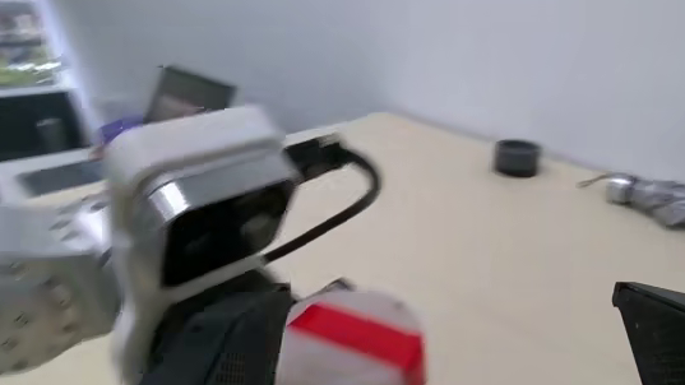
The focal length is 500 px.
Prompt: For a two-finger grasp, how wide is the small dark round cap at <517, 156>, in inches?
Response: approximately 2.2 inches

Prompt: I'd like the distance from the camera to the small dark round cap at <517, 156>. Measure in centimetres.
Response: approximately 65.3 centimetres

